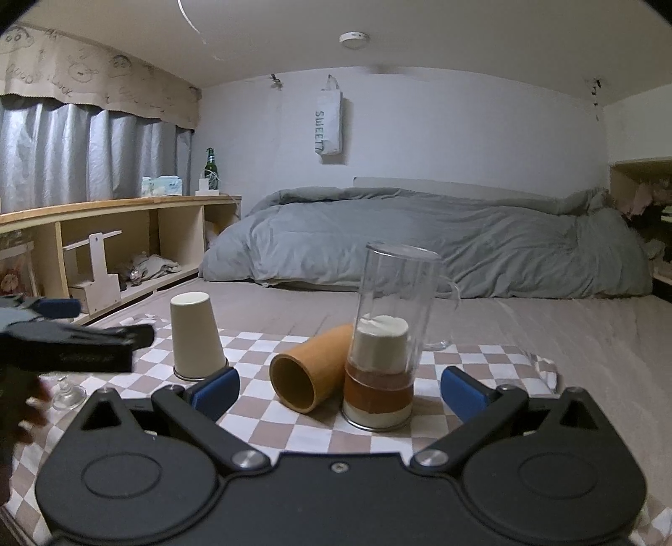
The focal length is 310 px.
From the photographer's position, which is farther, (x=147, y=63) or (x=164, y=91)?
(x=164, y=91)

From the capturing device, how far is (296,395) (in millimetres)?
343

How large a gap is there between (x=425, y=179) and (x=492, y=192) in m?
0.322

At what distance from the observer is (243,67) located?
1.167 m

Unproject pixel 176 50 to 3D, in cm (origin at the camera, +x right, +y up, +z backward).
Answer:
(-69.7, 101.6, -87.5)

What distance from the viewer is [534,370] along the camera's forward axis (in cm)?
38.6

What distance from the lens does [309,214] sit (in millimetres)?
1182

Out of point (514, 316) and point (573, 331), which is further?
point (514, 316)

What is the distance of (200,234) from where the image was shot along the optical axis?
3.859ft

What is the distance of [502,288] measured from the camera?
3.237ft

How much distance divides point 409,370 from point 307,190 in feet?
3.846

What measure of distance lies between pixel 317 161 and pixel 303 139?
134 millimetres

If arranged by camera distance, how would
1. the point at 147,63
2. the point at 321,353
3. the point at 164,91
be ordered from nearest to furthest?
1. the point at 321,353
2. the point at 147,63
3. the point at 164,91

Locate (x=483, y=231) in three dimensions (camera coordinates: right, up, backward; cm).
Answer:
(54.8, 23.6, -111.5)

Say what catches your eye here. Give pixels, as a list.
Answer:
- orange tumbler [308, 376]

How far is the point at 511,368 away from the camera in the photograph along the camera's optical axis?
1.301 ft

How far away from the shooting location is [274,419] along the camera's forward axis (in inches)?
12.35

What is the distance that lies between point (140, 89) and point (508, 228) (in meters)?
1.659
